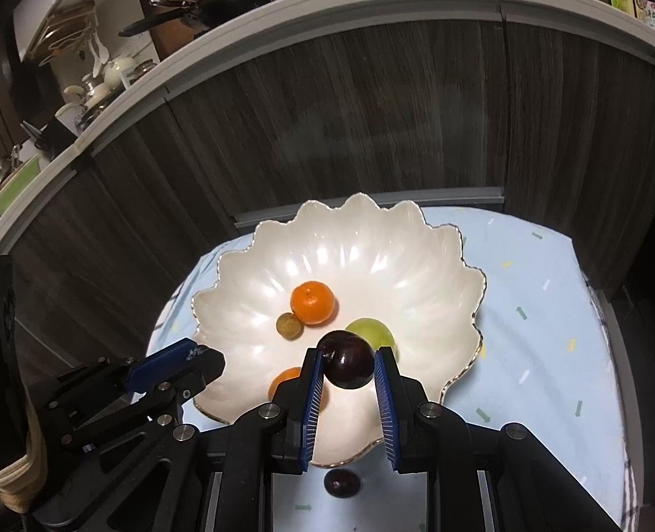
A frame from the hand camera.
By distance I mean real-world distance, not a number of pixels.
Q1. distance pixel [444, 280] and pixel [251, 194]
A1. approximately 45.3 centimetres

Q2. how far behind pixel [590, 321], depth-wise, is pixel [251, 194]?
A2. approximately 38.7 centimetres

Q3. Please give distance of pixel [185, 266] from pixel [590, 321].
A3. approximately 95.0 centimetres

